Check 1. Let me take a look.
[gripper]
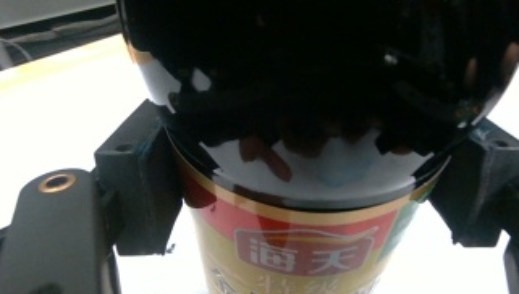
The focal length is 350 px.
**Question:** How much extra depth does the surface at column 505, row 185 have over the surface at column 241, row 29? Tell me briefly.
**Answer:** It's 2.7 cm farther away.

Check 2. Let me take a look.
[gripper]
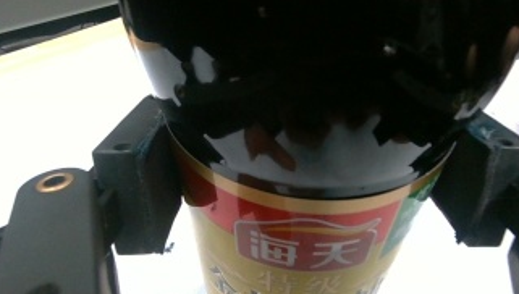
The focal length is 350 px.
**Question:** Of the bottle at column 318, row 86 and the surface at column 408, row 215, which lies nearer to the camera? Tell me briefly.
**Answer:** The bottle at column 318, row 86 is the nearer one.

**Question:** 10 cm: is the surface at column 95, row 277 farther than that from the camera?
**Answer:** no

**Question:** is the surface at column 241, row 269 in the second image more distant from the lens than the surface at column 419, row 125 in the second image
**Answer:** yes

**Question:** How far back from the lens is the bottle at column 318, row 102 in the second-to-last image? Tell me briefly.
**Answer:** Roughly 5.6 cm from the viewpoint.

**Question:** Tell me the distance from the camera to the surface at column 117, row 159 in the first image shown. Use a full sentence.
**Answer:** The camera is 7.8 cm from the surface at column 117, row 159 in the first image shown.

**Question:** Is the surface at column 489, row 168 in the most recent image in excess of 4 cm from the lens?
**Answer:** yes

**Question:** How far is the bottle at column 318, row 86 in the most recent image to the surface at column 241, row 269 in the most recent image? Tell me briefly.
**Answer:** About 5.7 cm apart.

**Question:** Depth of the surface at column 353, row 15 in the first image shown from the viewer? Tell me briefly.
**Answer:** Depth: 4.9 cm.

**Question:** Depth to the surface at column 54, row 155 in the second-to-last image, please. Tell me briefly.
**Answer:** It's about 31.1 cm away.

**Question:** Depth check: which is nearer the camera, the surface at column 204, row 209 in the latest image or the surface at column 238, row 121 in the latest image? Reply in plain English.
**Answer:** The surface at column 238, row 121 in the latest image, it seems.

